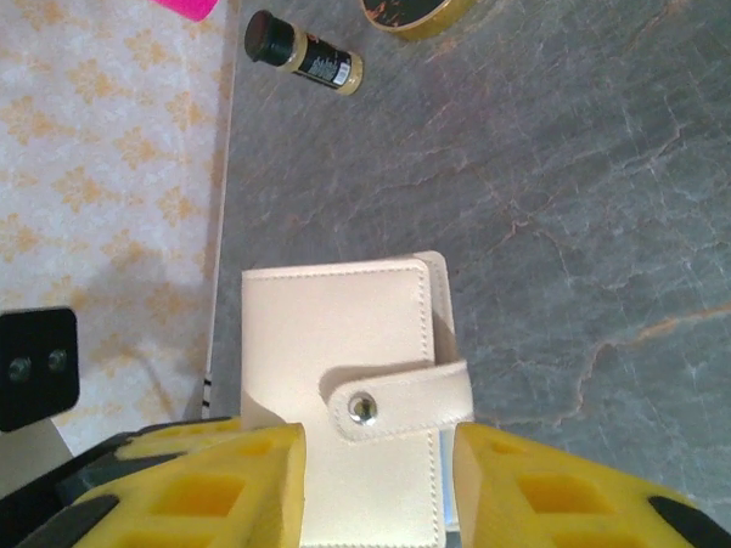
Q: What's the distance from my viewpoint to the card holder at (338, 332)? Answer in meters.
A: I'd say 0.170 meters.
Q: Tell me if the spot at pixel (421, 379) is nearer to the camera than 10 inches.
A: yes
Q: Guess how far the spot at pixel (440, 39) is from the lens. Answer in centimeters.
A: Looks like 37.7 centimeters.
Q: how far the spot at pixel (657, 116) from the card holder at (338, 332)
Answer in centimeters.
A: About 21.8 centimeters apart.
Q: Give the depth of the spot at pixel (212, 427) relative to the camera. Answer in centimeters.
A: That's 19.2 centimeters.
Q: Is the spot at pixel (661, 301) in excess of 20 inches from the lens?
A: no
